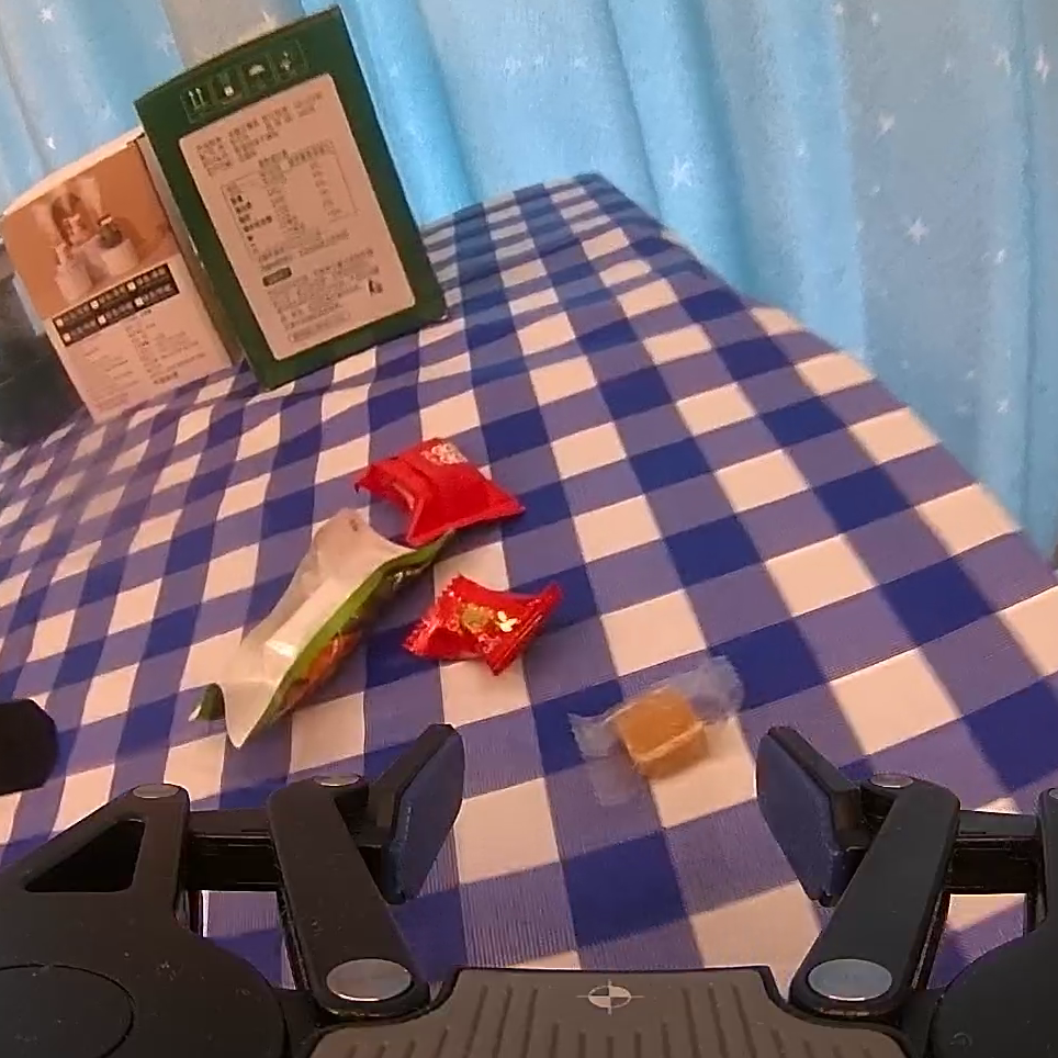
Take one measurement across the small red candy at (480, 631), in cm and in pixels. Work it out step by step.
Physical size ≈ 2.5 cm
Edges: (477, 661), (486, 586)
Size in the image = √((486 - 477)² + (661 - 586)²) = 76 px
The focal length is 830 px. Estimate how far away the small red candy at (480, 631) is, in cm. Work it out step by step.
Depth = focal length × physical size / size in the image = 830 × 2.5 / 76 = 27.3 cm
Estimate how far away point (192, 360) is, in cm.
52.8
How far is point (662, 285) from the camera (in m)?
0.429
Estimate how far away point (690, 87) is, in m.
0.688
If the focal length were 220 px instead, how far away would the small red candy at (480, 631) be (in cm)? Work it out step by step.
Depth = focal length × physical size / size in the image = 220 × 2.5 / 76 = 7.2 cm
